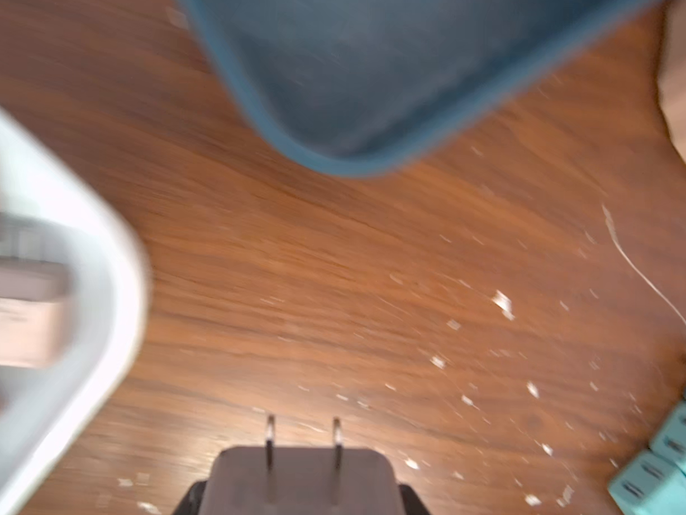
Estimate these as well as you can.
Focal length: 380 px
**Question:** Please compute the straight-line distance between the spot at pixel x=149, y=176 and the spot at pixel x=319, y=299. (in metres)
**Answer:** 0.113

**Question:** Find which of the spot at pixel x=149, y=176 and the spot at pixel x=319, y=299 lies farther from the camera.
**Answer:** spot at pixel x=319, y=299

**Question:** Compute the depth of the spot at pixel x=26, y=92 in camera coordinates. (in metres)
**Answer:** 0.164

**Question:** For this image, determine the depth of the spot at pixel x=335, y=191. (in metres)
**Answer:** 0.214

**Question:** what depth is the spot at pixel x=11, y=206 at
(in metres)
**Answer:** 0.168

